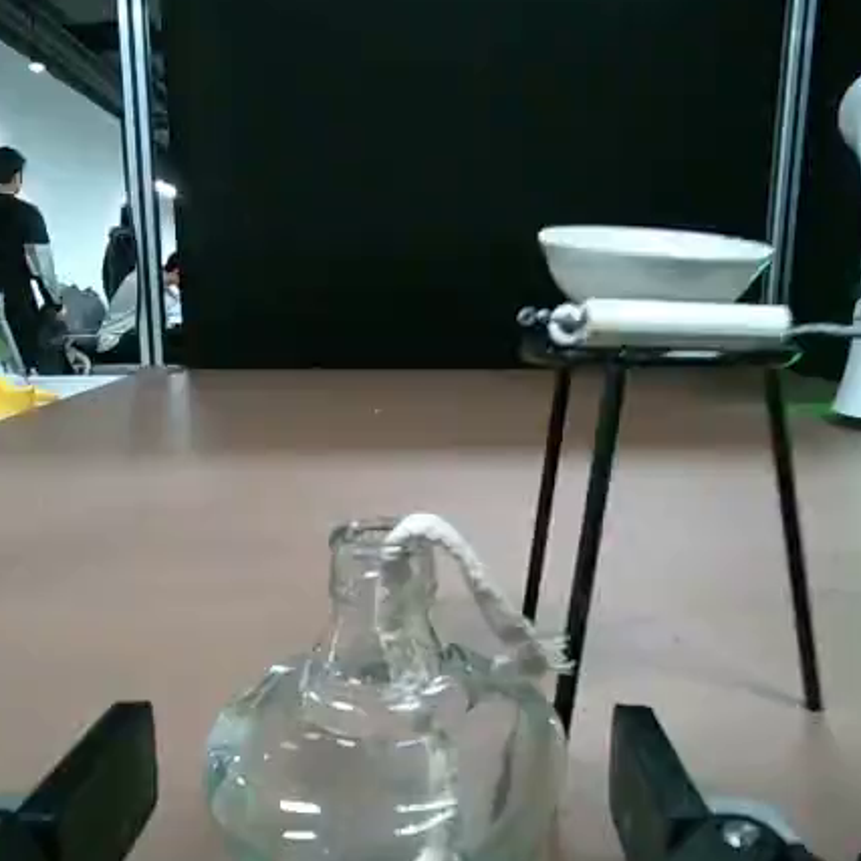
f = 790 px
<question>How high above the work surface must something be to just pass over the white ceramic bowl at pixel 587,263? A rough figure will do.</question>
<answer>16 cm</answer>
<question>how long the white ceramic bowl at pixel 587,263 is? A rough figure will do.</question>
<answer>6 cm</answer>
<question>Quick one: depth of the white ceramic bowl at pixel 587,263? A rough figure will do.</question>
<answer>20 cm</answer>
